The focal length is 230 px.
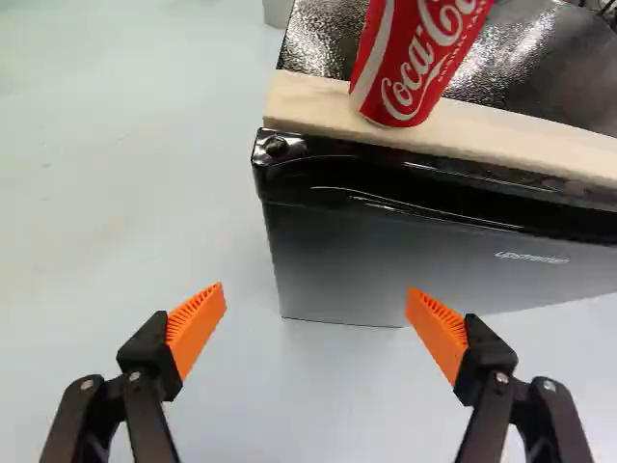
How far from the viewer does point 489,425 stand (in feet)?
0.278

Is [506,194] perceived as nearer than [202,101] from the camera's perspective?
Yes

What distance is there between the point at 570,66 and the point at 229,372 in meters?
0.981

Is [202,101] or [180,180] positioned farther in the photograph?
[202,101]

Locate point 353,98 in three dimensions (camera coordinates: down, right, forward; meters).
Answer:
(-0.100, 0.024, 0.160)

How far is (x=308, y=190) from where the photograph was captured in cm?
16.4

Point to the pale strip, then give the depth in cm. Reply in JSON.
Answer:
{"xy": [308, 104], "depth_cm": 16.5}

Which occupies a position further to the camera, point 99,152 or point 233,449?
point 99,152

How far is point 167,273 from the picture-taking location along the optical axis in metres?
0.842

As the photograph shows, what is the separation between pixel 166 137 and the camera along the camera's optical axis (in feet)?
3.613

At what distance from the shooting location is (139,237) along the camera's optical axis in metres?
0.881

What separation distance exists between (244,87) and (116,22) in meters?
1.081

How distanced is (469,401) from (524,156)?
0.166m

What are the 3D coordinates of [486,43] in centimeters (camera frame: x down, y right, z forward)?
(-21.4, 18.1, 24.0)

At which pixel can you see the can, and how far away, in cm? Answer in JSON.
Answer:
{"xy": [415, 63], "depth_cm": 12.7}

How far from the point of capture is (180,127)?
1.135 metres

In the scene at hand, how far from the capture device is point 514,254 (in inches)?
8.22

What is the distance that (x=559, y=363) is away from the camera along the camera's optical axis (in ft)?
2.993

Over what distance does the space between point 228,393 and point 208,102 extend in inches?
53.80
